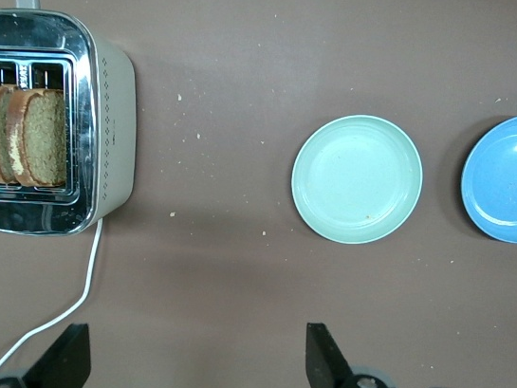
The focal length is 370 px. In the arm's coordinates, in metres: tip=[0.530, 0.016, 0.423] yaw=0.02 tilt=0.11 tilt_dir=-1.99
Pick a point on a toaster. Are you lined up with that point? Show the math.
Toaster: at (24, 46)
Spot straight below the gripper: (228, 180)
Gap right in the image ≈ -0.206 m
Gap up in the image ≈ 0.176 m
Image right, in the arm's axes = (cos(yaw), sin(yaw)) = (cos(0.02), sin(0.02)) = (1.000, 0.020)
Image up, in the arm's axes = (-sin(yaw), cos(yaw)) = (-0.020, 1.000)
Move = gap right * image right + gap up * image up = -0.206 * (1.000, 0.020) + 0.176 * (-0.020, 1.000) = (-0.210, 0.172) m
New position = tip + move = (0.530, 0.016) + (-0.210, 0.172) = (0.320, 0.188) m
Distance to move = sqrt((-0.210)^2 + 0.172^2) = 0.271 m
Lined up (within 0.02 m)? 0.271 >= 0.02, so no
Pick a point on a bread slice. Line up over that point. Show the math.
Bread slice: at (36, 111)
Spot straight below the gripper: (228, 180)
Gap right in the image ≈ -0.190 m
Gap up in the image ≈ 0.108 m
Image right, in the arm's axes = (cos(yaw), sin(yaw)) = (cos(0.02), sin(0.02)) = (1.000, 0.020)
Image up, in the arm's axes = (-sin(yaw), cos(yaw)) = (-0.020, 1.000)
Move = gap right * image right + gap up * image up = -0.190 * (1.000, 0.020) + 0.108 * (-0.020, 1.000) = (-0.192, 0.104) m
New position = tip + move = (0.530, 0.016) + (-0.192, 0.104) = (0.338, 0.120) m
Distance to move = sqrt((-0.192)^2 + 0.104^2) = 0.218 m
Already lined up (within 0.02 m)? 0.218 >= 0.02, so no
